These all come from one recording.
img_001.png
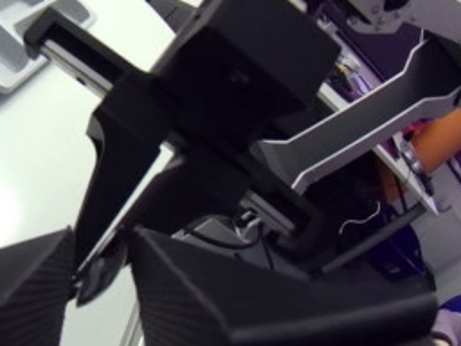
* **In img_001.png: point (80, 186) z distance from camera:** 45 cm
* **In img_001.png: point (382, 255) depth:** 259 cm
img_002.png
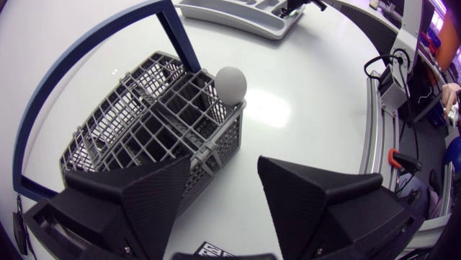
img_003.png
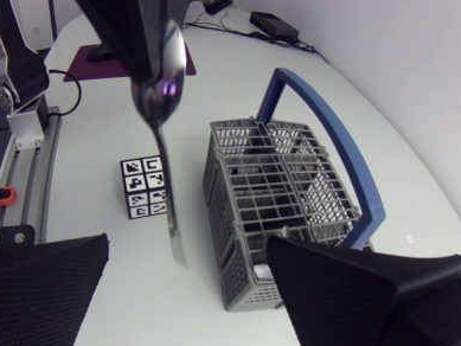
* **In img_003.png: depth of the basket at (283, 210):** 28 cm
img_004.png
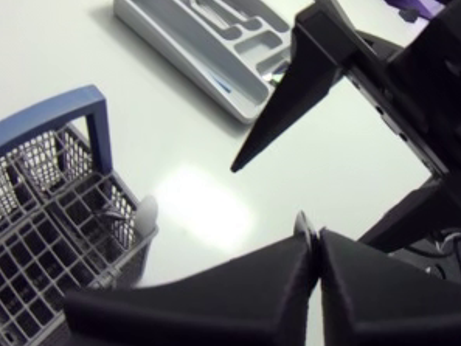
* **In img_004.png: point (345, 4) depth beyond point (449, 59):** 85 cm
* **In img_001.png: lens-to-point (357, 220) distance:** 176 cm
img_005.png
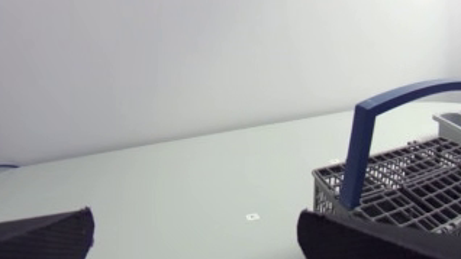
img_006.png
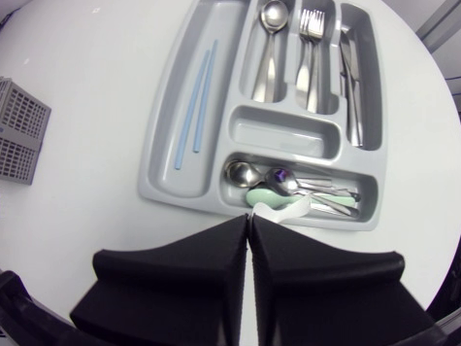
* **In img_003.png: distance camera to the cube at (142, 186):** 33 cm
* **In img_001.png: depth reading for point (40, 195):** 41 cm
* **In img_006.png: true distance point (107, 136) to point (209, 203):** 18 cm
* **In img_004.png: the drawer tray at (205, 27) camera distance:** 55 cm
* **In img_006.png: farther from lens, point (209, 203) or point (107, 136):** point (107, 136)
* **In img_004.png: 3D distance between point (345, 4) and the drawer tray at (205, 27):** 64 cm
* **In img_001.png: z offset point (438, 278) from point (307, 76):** 333 cm
